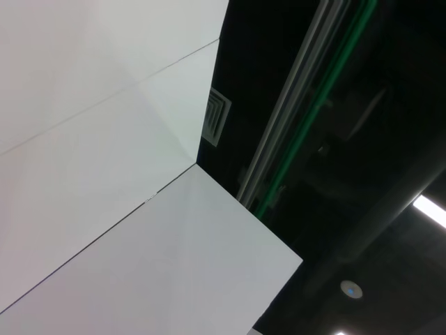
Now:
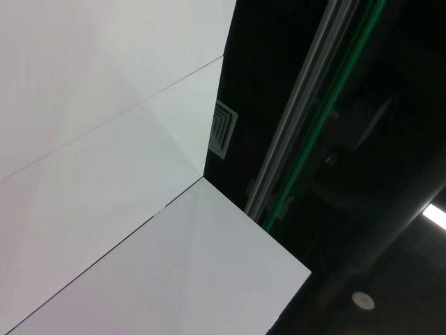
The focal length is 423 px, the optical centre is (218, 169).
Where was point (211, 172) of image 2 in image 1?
[204, 159]
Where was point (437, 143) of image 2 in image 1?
[429, 134]
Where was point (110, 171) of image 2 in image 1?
[101, 155]
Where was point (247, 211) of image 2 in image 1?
[238, 199]
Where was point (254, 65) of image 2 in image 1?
[248, 52]
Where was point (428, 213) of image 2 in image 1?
[418, 205]
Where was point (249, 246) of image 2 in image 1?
[241, 234]
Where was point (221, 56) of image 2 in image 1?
[217, 39]
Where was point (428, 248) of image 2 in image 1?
[417, 238]
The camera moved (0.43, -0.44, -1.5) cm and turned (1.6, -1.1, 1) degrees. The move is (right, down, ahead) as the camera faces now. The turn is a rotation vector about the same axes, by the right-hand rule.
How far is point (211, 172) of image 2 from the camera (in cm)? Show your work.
Match in image 1: (204, 159)
Lens distortion: small
With the camera's turn undone = (204, 159) rotated by (-1.6, 1.1, -1) degrees = (212, 171)
Shift in x = 212 - 211 = 1 px, too small to triangulate
Depth ≈ 342.0 cm
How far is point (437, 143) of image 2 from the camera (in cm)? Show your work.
Match in image 1: (429, 134)
Lens distortion: small
With the camera's turn undone = (429, 134) rotated by (-1.6, 1.1, -1) degrees = (438, 142)
Shift in x = 438 - 437 = 1 px, too small to triangulate
Depth ≈ 224.4 cm
